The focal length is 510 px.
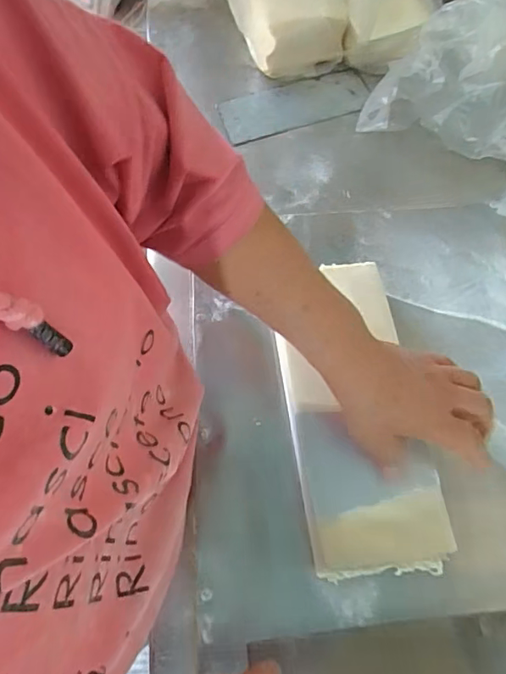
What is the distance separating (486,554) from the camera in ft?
1.568

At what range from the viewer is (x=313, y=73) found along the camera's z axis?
2.073ft

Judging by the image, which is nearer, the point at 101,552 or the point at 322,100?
the point at 101,552

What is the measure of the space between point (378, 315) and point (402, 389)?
0.408ft

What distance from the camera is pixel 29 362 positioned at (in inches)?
7.76

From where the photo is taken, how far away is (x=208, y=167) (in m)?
0.307

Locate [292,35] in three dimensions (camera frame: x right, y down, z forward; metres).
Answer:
(0.048, -0.377, 0.583)

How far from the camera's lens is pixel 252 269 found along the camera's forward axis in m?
0.345

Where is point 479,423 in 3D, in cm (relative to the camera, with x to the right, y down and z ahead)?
(17.0, 6.0, 40.9)

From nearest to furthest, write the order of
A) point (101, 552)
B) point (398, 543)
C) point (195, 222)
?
point (101, 552) < point (195, 222) < point (398, 543)

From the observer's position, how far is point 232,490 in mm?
498

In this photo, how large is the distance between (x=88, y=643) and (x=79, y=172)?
0.227 m

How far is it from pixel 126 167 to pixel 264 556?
1.216 feet

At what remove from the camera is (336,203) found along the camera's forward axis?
1.906ft

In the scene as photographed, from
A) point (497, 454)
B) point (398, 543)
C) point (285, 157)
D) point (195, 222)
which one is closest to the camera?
point (195, 222)

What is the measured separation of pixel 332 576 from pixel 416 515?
98mm

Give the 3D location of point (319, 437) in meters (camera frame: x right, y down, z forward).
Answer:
(0.053, 0.079, 0.447)

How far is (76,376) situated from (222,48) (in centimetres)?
60.1

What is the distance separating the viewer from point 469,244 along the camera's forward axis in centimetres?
55.3

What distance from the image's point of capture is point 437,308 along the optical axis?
21.22 inches

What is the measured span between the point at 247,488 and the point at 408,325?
0.232 m

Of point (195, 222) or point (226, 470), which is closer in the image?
point (195, 222)
